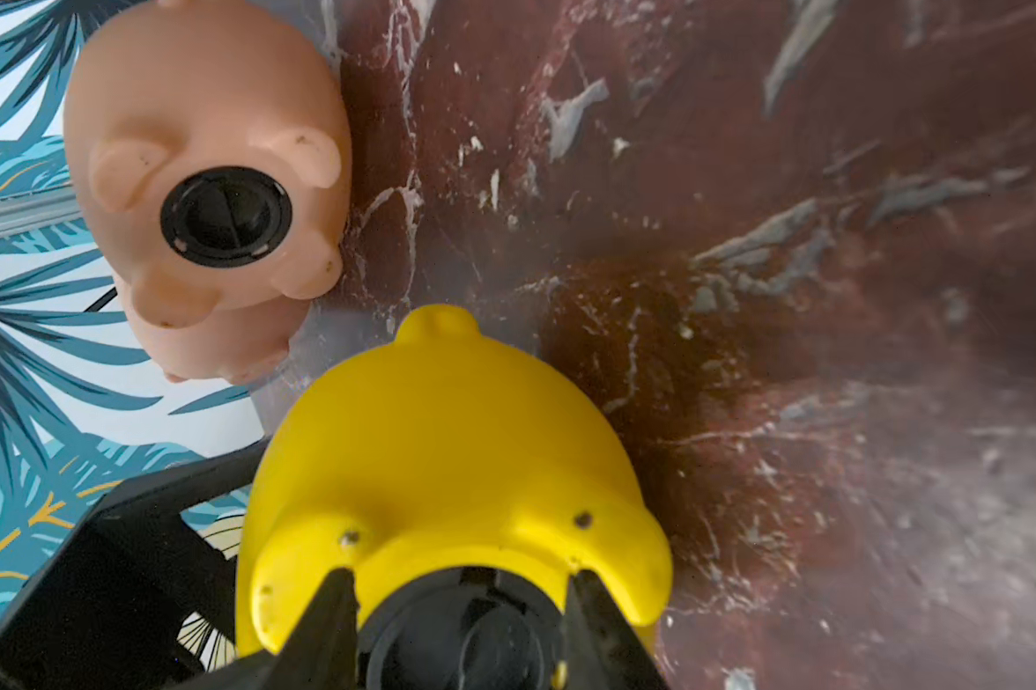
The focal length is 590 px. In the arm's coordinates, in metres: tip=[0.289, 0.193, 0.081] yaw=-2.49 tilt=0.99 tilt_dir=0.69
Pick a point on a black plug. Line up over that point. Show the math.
Black plug: pixel (459, 664)
Where the gripper would land: (566, 531)
Gap right in the picture ~ -0.006 m
Gap up in the picture ~ -0.029 m
Picture right, in the arm's axes = (cos(yaw), sin(yaw)) = (cos(-2.49), sin(-2.49)) = (-0.795, -0.606)
Picture up, in the arm's axes = (-sin(yaw), cos(yaw)) = (0.606, -0.795)
Move = gap right * picture right + gap up * picture up = -0.006 * (-0.795, -0.606) + (-0.029) * (0.606, -0.795) = (-0.013, 0.027) m
New position = tip + move = (0.289, 0.193) + (-0.013, 0.027) = (0.276, 0.220) m
Distance to move = sqrt((-0.013)**2 + 0.027**2) = 0.030 m
Lined up to begin with (within 0.02 m)? 0.030 >= 0.02, so no
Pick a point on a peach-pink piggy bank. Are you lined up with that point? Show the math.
Peach-pink piggy bank: pixel (212, 109)
Where the gripper would land: (566, 531)
Gap right in the picture ~ -0.149 m
Gap up in the picture ~ 0.040 m
Picture right, in the arm's axes = (cos(yaw), sin(yaw)) = (cos(-2.49), sin(-2.49)) = (-0.795, -0.606)
Picture up, in the arm's axes = (-sin(yaw), cos(yaw)) = (0.606, -0.795)
Move = gap right * picture right + gap up * picture up = -0.149 * (-0.795, -0.606) + 0.040 * (0.606, -0.795) = (0.143, 0.058) m
New position = tip + move = (0.289, 0.193) + (0.143, 0.058) = (0.432, 0.251) m
Distance to move = sqrt(0.143**2 + 0.058**2) = 0.154 m
Lined up (within 0.02 m)? 0.154 >= 0.02, so no
